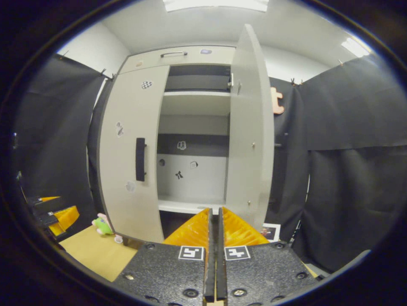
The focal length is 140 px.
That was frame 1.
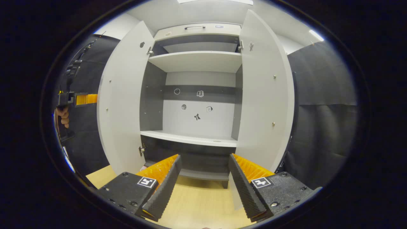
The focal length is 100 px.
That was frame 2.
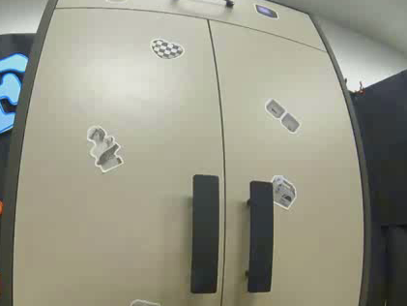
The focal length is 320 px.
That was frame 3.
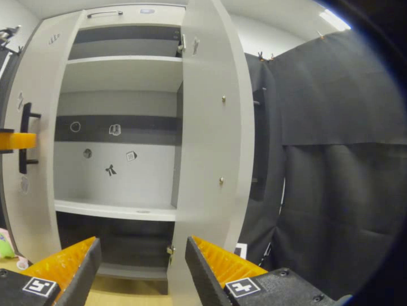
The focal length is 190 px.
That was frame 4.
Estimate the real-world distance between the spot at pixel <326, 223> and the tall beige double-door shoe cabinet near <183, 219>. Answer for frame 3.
20.1 cm

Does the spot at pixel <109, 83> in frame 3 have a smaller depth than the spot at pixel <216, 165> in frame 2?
Yes

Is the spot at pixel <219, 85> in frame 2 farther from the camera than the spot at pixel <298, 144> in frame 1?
No

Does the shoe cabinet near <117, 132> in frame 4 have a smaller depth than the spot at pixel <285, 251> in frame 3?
No

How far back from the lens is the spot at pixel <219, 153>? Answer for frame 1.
61.2 cm

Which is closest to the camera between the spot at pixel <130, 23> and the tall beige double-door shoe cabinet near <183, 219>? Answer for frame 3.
The tall beige double-door shoe cabinet near <183, 219>

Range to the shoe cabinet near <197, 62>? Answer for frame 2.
42.7 cm

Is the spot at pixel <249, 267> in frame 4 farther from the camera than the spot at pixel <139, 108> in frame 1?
No

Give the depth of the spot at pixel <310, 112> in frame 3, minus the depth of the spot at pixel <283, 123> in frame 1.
-38.3 cm

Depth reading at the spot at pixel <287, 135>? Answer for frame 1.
82.1 cm

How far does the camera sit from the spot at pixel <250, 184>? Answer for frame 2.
6.5 cm

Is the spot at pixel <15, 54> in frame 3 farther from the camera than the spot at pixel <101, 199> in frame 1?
Yes

